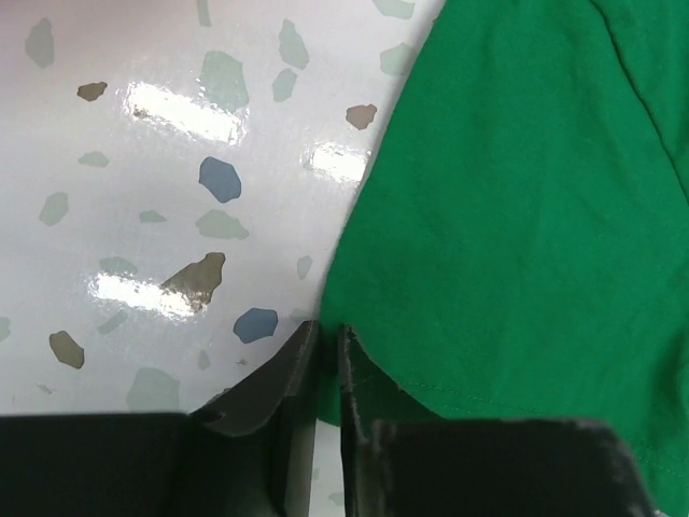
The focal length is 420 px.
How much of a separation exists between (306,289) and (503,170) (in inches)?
3.32

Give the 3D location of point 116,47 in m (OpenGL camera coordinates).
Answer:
(-0.073, 0.066, -0.128)

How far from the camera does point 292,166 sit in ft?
0.468

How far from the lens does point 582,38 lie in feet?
0.503

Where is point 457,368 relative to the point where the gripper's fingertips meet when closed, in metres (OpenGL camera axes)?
(0.048, -0.016, -0.012)

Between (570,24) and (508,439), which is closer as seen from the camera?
(508,439)

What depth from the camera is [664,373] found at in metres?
0.179

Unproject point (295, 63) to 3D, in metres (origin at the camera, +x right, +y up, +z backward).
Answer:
(-0.019, 0.066, -0.139)

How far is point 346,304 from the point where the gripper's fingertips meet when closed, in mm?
11

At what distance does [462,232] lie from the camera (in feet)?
0.505

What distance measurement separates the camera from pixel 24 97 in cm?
12.5

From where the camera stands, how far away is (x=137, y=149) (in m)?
0.133

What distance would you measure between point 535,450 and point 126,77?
148 mm

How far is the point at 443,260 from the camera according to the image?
154mm

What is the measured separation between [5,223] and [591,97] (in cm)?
20.6

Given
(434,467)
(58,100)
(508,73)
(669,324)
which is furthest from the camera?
(669,324)

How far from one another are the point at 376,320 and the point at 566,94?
110mm

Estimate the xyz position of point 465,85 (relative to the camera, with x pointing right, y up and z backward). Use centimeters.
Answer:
(4.1, 6.3, -14.8)

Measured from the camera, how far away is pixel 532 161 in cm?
15.6

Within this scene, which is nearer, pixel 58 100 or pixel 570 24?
pixel 58 100

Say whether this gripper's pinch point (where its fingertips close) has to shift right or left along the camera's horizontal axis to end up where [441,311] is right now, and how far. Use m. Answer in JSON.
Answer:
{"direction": "right", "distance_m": 0.042}

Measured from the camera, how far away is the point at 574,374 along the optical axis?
17.1cm

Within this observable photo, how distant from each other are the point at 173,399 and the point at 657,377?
0.646 feet

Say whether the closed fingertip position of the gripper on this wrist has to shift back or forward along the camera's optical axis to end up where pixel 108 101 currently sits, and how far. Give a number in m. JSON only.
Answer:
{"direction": "back", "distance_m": 0.019}

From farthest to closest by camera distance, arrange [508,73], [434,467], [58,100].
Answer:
[508,73]
[58,100]
[434,467]

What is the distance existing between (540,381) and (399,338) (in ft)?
0.208

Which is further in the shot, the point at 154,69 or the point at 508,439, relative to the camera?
the point at 154,69
